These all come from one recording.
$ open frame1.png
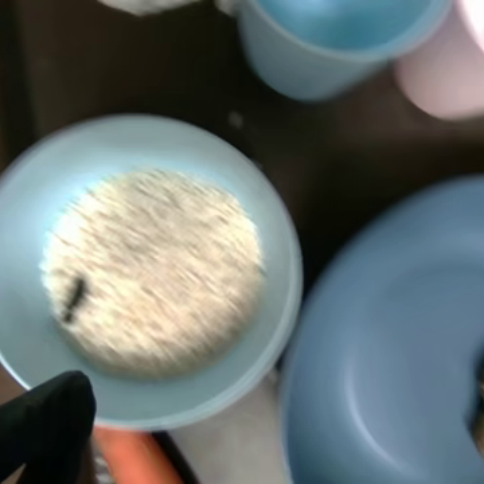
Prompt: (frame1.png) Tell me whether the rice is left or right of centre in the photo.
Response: left

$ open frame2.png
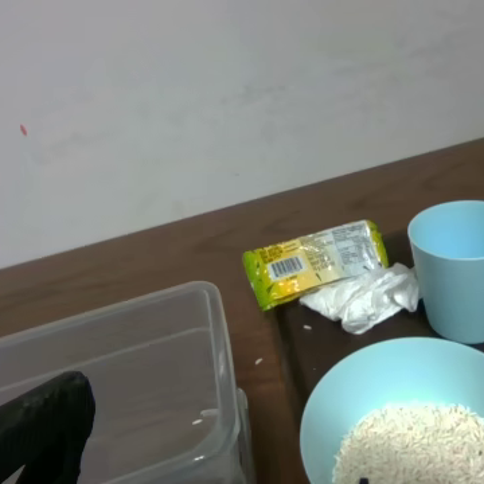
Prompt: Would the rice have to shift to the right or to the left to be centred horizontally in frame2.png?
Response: left

